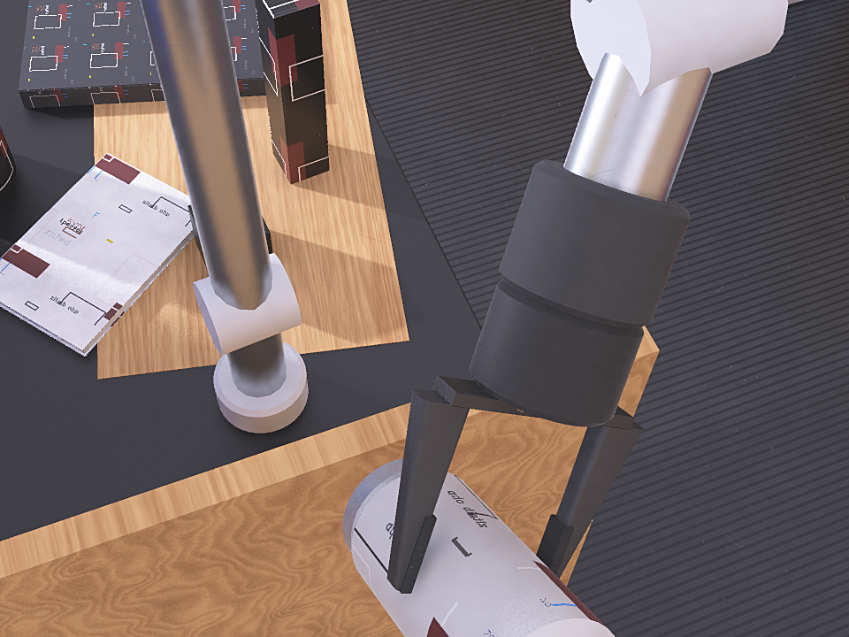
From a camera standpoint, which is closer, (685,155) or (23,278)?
(23,278)

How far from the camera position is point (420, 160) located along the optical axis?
193.7cm

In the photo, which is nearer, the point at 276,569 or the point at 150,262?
the point at 276,569

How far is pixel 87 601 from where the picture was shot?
656 millimetres

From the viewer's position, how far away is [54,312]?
965mm

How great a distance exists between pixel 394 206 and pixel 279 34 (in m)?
0.21

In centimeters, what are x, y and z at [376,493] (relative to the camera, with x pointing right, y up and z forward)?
(-2.2, -8.1, 53.8)

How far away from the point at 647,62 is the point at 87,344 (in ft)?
2.14

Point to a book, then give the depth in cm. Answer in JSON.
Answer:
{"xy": [95, 253], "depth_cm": 99.9}

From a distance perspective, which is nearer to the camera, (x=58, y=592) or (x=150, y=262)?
(x=58, y=592)

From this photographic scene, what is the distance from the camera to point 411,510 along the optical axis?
46.7 cm

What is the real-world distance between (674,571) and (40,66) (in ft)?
3.36

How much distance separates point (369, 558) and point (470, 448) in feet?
0.60

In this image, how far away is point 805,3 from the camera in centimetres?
217.6

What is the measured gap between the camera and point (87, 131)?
1089 millimetres

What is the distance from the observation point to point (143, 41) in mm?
1122

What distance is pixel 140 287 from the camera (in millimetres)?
982

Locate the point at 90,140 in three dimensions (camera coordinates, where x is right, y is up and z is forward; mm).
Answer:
(-313, 167, 1083)
